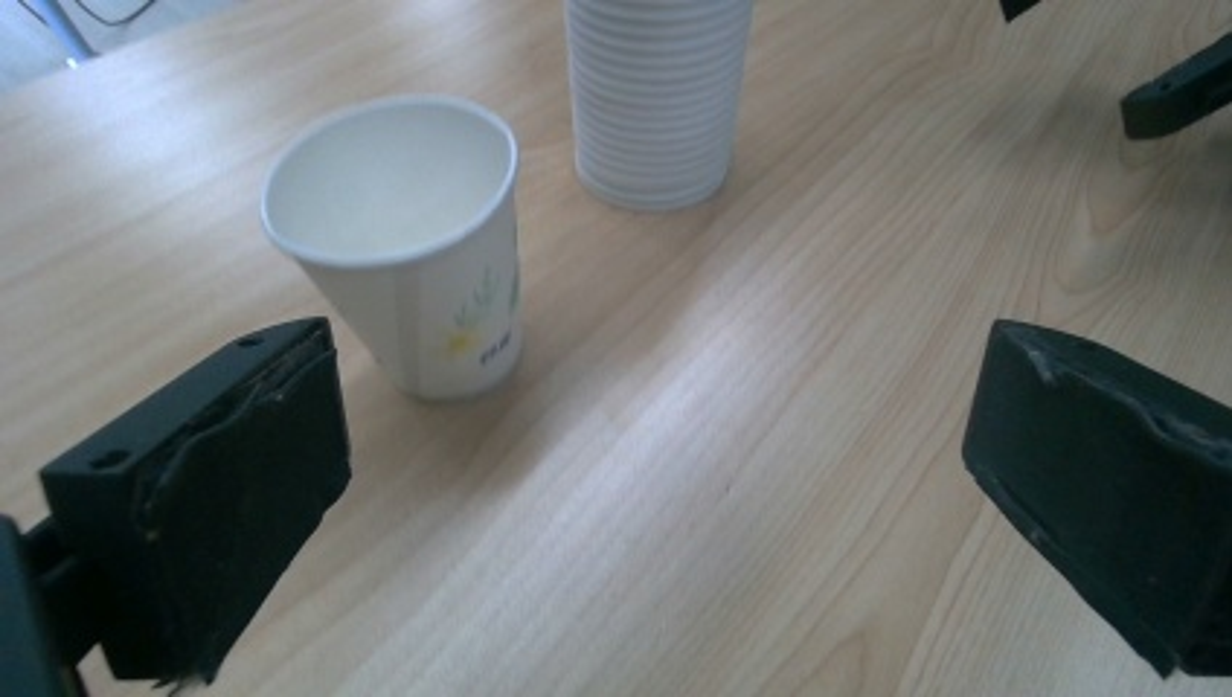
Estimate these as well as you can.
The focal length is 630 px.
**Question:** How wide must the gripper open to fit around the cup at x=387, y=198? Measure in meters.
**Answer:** The width of the cup at x=387, y=198 is 0.061 m.

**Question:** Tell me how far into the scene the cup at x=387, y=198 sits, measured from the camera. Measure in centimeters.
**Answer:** Measured from the camera, the cup at x=387, y=198 is 21.3 cm away.

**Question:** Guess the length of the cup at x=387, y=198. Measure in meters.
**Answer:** A ruler laid along the cup at x=387, y=198 would read about 0.092 m.

